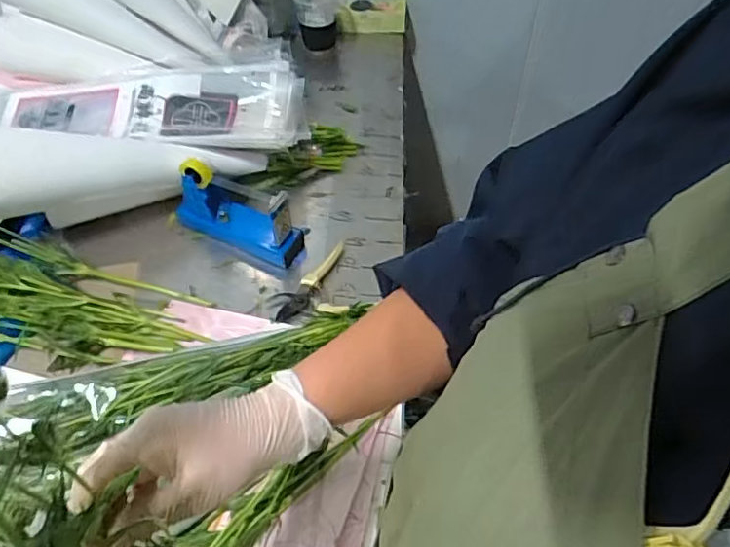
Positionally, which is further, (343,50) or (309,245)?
(343,50)

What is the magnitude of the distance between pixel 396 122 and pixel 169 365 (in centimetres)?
51.1

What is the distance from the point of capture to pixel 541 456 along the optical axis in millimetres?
215

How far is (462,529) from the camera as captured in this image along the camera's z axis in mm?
249

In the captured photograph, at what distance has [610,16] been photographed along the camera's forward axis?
42.57 inches

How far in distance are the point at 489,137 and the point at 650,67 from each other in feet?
3.248

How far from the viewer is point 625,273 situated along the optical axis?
220 mm

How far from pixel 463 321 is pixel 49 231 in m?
0.707

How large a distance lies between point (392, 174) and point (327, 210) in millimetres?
117

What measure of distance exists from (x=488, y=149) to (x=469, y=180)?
0.081 meters

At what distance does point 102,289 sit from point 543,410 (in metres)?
0.723

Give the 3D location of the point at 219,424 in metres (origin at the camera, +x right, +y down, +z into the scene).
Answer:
(-0.087, 0.090, 0.334)

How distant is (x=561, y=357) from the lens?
0.755 feet

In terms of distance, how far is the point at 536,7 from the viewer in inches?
39.15

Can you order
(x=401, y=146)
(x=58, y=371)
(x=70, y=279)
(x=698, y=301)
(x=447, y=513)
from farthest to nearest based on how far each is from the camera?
1. (x=401, y=146)
2. (x=70, y=279)
3. (x=58, y=371)
4. (x=447, y=513)
5. (x=698, y=301)

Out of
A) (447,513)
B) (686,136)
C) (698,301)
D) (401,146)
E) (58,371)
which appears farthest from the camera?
(401,146)

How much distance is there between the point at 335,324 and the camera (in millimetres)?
697

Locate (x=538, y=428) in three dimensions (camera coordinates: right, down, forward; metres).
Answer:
(0.068, 0.061, 0.222)

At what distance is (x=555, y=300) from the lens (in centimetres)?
25.1

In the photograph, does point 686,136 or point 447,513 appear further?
point 447,513

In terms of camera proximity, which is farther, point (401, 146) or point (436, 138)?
point (436, 138)

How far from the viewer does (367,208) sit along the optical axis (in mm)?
841

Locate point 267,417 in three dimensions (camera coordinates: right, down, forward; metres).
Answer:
(-0.060, 0.088, 0.343)
